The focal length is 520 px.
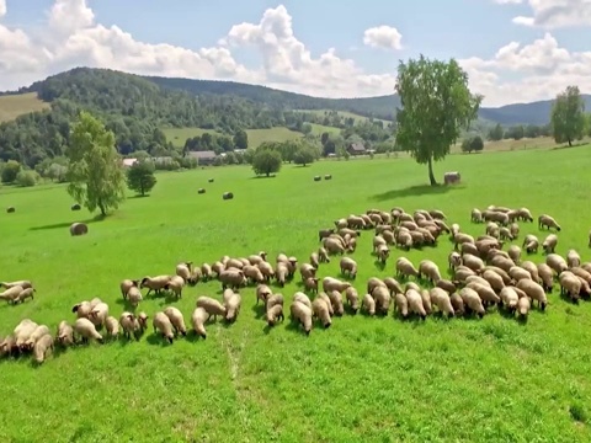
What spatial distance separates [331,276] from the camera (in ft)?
79.4

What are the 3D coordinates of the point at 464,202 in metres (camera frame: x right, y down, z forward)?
(13.53, -1.52, 41.55)

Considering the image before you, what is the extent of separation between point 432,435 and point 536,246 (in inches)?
660

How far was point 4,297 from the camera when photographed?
966 inches

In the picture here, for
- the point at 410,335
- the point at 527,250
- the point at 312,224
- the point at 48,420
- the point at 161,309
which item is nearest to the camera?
the point at 48,420

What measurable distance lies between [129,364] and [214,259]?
13167mm

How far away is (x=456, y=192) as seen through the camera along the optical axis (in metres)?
47.6

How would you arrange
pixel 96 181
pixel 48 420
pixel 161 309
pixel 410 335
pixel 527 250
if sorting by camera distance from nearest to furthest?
pixel 48 420 → pixel 410 335 → pixel 161 309 → pixel 527 250 → pixel 96 181

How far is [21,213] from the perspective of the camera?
72.5 meters

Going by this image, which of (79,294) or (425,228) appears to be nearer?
(79,294)

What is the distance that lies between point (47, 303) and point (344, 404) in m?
16.3

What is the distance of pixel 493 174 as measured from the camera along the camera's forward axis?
61.1 meters

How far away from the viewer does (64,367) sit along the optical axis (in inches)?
669

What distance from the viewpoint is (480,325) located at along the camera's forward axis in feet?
58.0

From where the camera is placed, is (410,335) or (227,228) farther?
(227,228)

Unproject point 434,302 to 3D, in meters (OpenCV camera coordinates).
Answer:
(5.13, 2.99, 19.24)

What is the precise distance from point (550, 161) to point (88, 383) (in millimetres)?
65768

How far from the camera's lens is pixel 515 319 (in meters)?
18.1

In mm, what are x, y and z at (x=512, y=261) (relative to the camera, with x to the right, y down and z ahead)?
(9600, 1770, 23002)

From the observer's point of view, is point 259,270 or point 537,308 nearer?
point 537,308

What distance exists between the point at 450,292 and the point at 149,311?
39.7 ft

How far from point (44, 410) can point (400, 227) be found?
21.4m

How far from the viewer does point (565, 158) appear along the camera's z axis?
69646 millimetres
